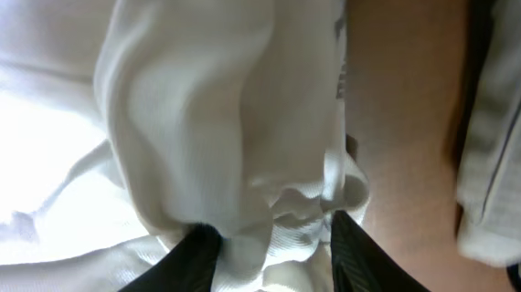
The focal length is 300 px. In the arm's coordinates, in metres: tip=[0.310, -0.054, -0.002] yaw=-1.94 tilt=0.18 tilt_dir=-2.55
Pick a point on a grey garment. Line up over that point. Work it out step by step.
Grey garment: pixel (515, 178)
Where the gripper would land: (277, 233)
Gap right in the picture ≈ 0.064 m
Gap up in the picture ≈ 0.025 m
Picture right, in the arm's axes = (cos(yaw), sin(yaw)) = (cos(-1.94), sin(-1.94)) = (-0.361, -0.933)
Picture up, in the arm's axes = (-sin(yaw), cos(yaw)) = (0.933, -0.361)
Move = gap right · picture right + gap up · picture up = 0.064 · (-0.361, -0.933) + 0.025 · (0.933, -0.361) = (0.000, -0.069) m
Target = tip + move = (0.310, -0.054) + (0.000, -0.069) = (0.310, -0.123) m
Distance to move = √(0.000² + (-0.069)²) = 0.069 m
Lined up before moving (within 0.02 m)? 0.069 ≥ 0.02, so no
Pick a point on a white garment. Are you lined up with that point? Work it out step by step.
White garment: pixel (209, 130)
Where the gripper would land: (277, 233)
Gap right in the picture ≈ -0.017 m
Gap up in the picture ≈ 0.036 m
Picture right, in the arm's axes = (cos(yaw), sin(yaw)) = (cos(-1.94), sin(-1.94)) = (-0.361, -0.933)
Picture up, in the arm's axes = (-sin(yaw), cos(yaw)) = (0.933, -0.361)
Move = gap right · picture right + gap up · picture up = -0.017 · (-0.361, -0.933) + 0.036 · (0.933, -0.361) = (0.040, 0.003) m
Target = tip + move = (0.310, -0.054) + (0.040, 0.003) = (0.350, -0.051) m
Distance to move = √(0.040² + 0.003²) = 0.040 m
Lined up (within 0.02 m)? 0.040 ≥ 0.02, so no
